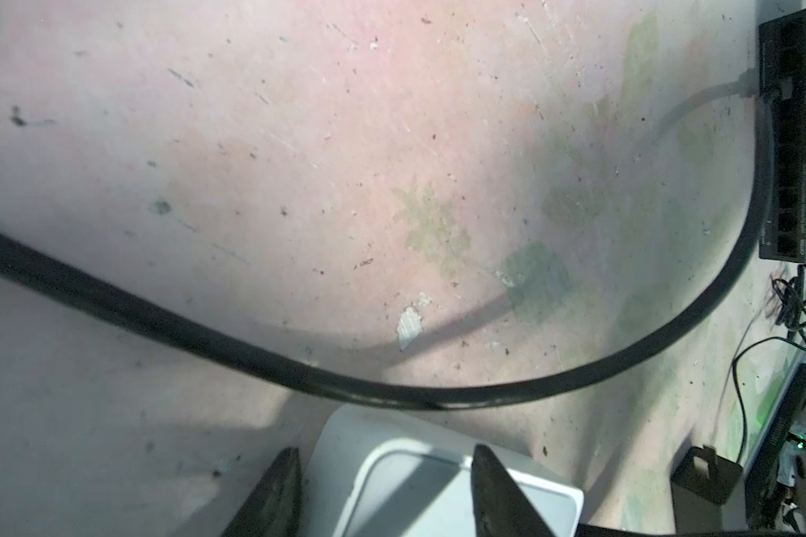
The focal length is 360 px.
[request] Someone told to hand over the right one of the black switch at 796,139 and the white switch at 410,504, as seen in this photo, gives the black switch at 796,139. Was that wrong?
[reply] no
[request] To make the white switch at 410,504 as far from the camera as the black switch at 796,139, which way would the white switch at 410,504 need to move, toward the camera or away from the camera?
[reply] away from the camera
[request] Under the rule 'ignore the black switch at 796,139 unless it is the nearer of it and the white switch at 410,504 to the lens', is the black switch at 796,139 ignored?
[reply] yes
[request] If the black switch at 796,139 tows the white switch at 410,504 behind it, which way is the pair heading in the image, right or left?
[reply] right
[request] Treating the image as a 2D array with row 0 at the bottom, is the white switch at 410,504 in a lower-numbered row than the black switch at 796,139?
[reply] yes
